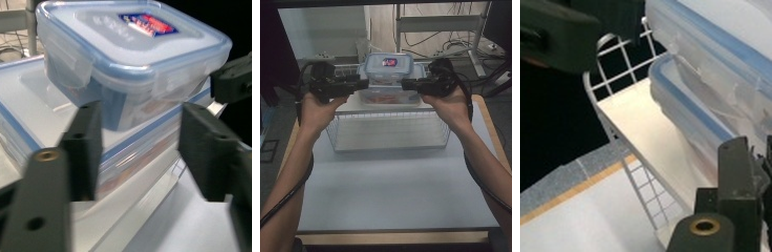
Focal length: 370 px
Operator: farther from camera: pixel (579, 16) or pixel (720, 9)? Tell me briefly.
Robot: Between pixel (720, 9) and pixel (579, 16), the one that lies farther from the camera is pixel (579, 16).
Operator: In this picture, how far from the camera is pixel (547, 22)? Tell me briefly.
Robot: The distance from the camera to pixel (547, 22) is 156 mm.
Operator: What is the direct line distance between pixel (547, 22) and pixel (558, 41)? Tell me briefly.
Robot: Between pixel (547, 22) and pixel (558, 41), the distance is 8 mm.
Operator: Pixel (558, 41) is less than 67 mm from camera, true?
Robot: nope
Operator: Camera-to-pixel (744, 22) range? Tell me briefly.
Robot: The z-distance from the camera to pixel (744, 22) is 119 mm.
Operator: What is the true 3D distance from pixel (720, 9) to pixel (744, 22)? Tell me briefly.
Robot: The distance from pixel (720, 9) to pixel (744, 22) is 19 mm.
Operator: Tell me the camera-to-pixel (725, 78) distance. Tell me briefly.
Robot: In camera coordinates, pixel (725, 78) has a depth of 111 mm.
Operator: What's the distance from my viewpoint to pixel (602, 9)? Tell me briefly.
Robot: Pixel (602, 9) has a depth from the camera of 197 mm.
